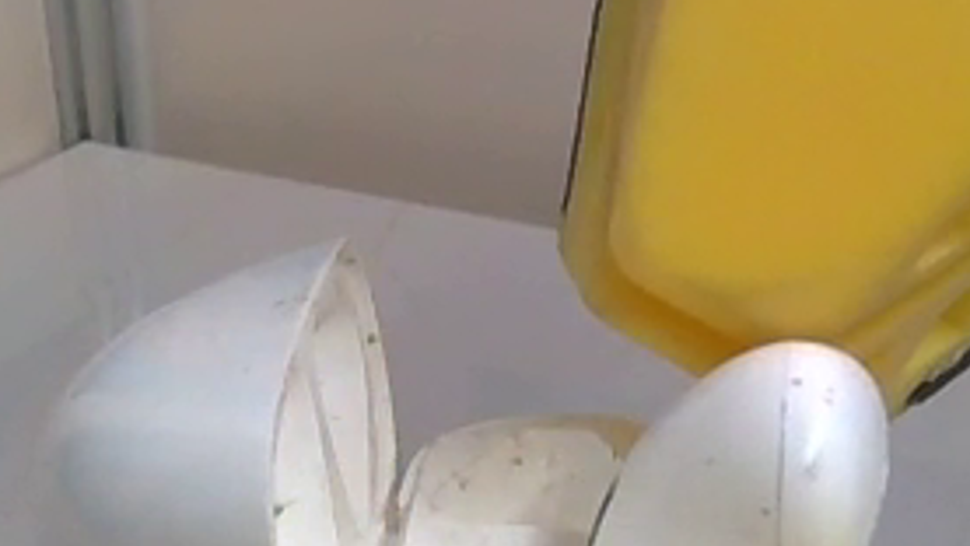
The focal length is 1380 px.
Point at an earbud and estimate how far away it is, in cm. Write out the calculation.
Location: (747, 491)
Edge pixels: (594, 542), (888, 451)
Span in pixels = √((888 − 594)² + (542 − 451)²) = 308 px
True span ≈ 1.7 cm
Distance from the camera = focal length × true span ÷ span in pixels = 1380 × 1.7 ÷ 308 = 7.6 cm
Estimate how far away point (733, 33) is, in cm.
8.0
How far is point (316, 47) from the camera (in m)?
0.753
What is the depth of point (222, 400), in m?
0.069
